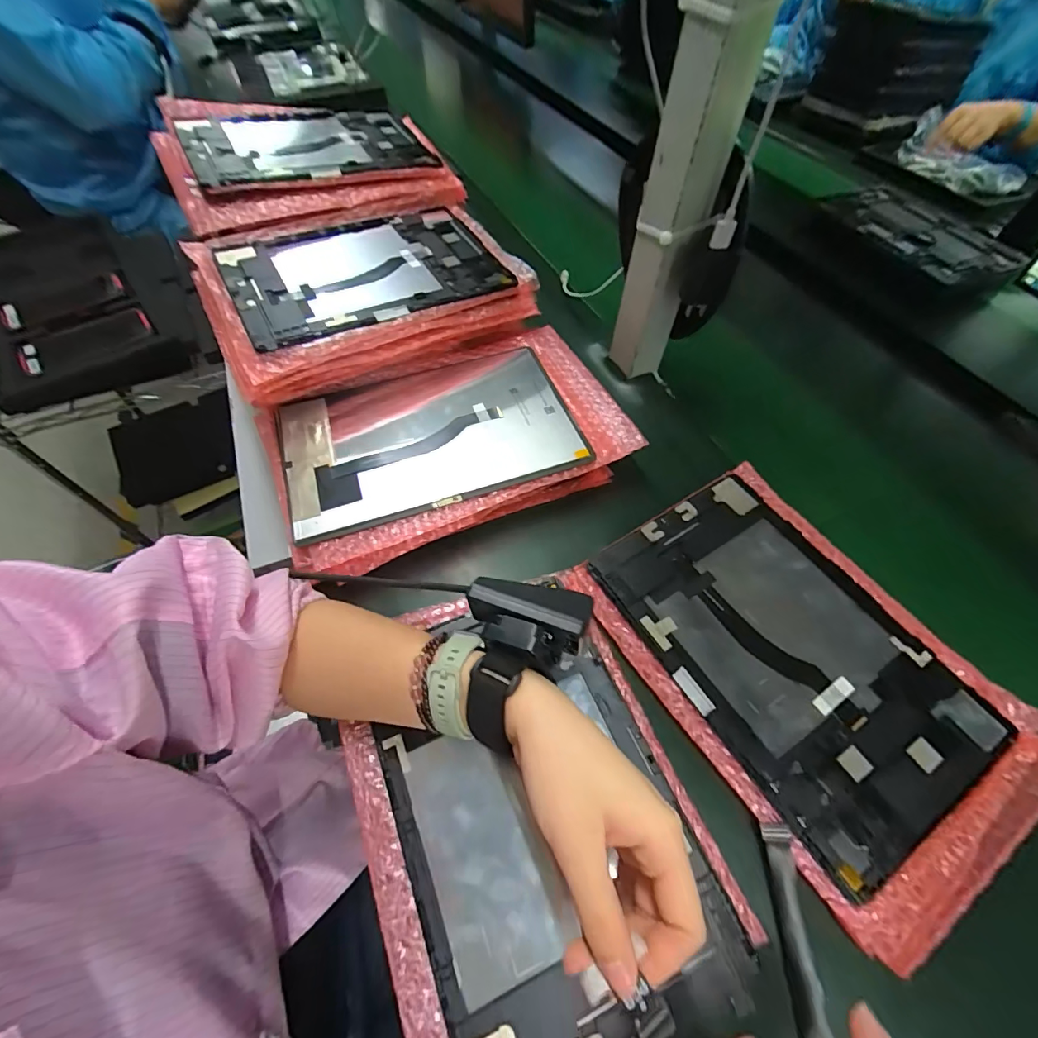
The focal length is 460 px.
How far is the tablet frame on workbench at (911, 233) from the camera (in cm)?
69.5
